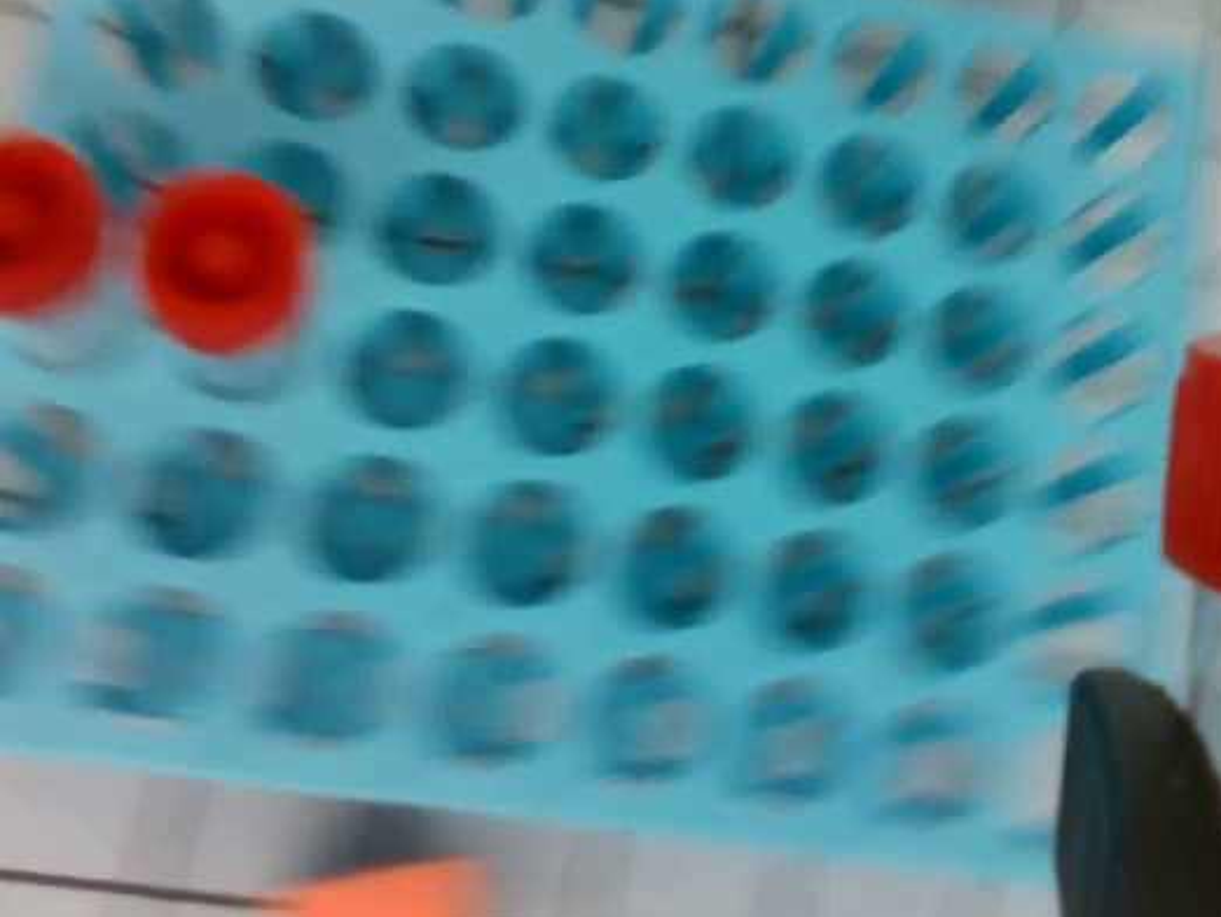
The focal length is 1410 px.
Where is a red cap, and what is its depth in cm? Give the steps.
Pixel: (225, 237)
Edges: (226, 171), (226, 354)
Size in pixels = 354 − 171 = 183 px
Real size ≈ 3.2 cm
Depth = focal length × real size / size in pixels = 1410 × 3.2 / 183 = 24.7 cm
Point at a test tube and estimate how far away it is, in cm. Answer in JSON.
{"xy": [59, 307], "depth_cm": 23.9}
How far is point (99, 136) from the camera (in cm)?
30.5
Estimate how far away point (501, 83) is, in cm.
32.5
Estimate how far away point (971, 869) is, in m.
0.304
